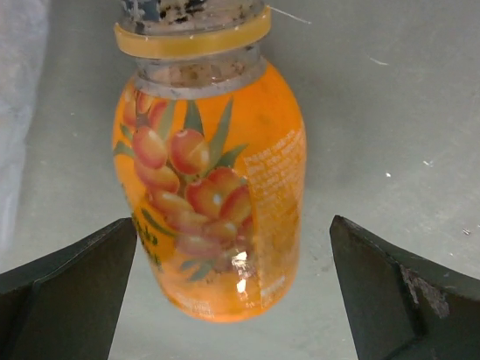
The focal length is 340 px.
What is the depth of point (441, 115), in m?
0.133
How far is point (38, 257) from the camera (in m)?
0.232
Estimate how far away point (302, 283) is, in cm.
21.6
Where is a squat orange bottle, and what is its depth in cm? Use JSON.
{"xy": [210, 143], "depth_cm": 9.0}
